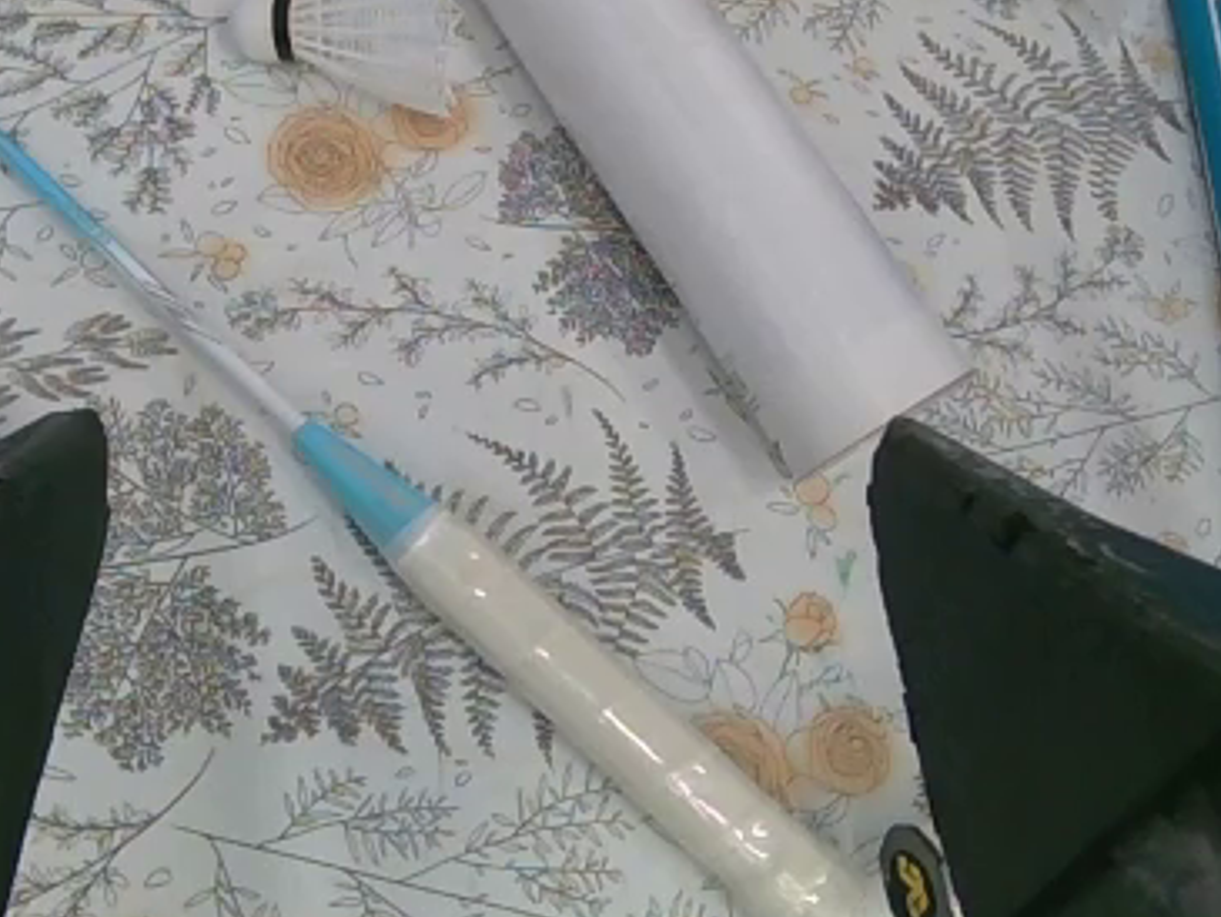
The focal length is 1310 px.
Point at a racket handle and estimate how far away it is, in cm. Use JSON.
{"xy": [784, 881], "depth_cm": 35.5}
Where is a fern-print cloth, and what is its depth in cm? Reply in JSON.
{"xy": [309, 851], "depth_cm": 35.7}
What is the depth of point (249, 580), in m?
0.38
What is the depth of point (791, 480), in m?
0.43
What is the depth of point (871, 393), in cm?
38.4
